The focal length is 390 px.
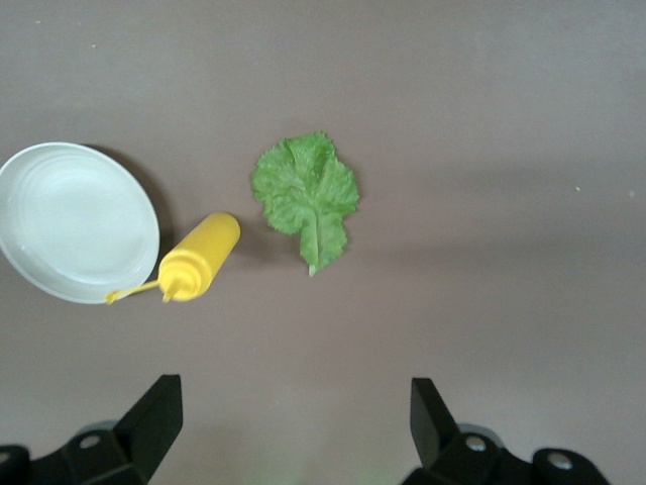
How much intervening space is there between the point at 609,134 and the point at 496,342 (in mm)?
288

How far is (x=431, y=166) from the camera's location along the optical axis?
45.4cm

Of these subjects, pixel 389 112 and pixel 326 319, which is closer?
pixel 389 112

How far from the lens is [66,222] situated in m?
0.478

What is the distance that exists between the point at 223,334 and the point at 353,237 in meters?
0.225

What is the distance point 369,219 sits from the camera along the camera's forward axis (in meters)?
0.477

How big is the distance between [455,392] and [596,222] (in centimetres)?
29.3

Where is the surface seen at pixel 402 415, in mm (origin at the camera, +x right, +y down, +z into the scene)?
(114, 254, 576)

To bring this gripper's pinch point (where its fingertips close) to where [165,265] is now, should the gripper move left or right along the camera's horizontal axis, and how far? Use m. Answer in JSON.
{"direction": "left", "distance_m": 0.131}

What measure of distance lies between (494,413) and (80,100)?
0.681 meters

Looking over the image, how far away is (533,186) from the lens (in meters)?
0.460

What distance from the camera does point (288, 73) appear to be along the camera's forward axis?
16.64 inches

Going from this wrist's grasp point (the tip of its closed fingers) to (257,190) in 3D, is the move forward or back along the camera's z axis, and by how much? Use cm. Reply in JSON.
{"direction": "forward", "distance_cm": 29.3}

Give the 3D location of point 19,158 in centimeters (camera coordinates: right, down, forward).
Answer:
(-34.2, -9.6, 43.2)

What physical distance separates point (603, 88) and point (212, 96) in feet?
1.407

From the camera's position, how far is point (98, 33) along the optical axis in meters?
0.412

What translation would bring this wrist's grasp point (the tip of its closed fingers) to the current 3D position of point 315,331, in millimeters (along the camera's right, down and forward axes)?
(-3, 59, 367)

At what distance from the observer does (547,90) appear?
42.4 cm

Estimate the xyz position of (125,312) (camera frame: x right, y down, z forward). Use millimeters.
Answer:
(-271, 93, 526)

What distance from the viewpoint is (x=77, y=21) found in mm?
408

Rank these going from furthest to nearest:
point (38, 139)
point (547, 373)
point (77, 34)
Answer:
point (547, 373), point (38, 139), point (77, 34)

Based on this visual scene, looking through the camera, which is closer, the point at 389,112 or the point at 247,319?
the point at 389,112

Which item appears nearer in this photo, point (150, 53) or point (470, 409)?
point (150, 53)

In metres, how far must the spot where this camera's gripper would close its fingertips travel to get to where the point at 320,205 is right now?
0.308

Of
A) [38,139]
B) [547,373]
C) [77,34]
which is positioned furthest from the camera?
[547,373]

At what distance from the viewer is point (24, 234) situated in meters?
0.477

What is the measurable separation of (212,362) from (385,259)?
283 millimetres
